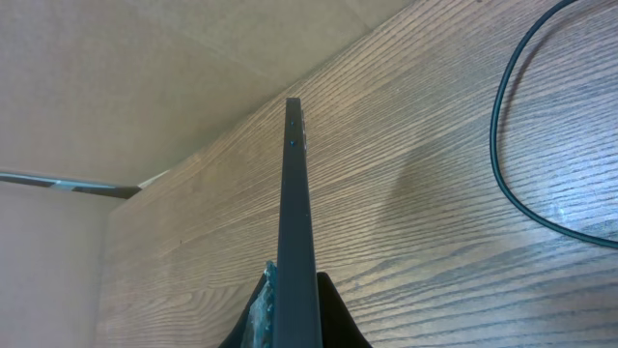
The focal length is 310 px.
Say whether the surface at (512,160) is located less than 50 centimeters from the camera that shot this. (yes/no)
yes
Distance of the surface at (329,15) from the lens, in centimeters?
around 34.4 centimeters
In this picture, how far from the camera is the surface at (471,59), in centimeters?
around 28.1 centimeters
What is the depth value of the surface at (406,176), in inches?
around 11.9 inches
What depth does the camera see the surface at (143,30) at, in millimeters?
around 334 millimeters
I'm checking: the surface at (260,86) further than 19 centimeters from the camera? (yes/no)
yes
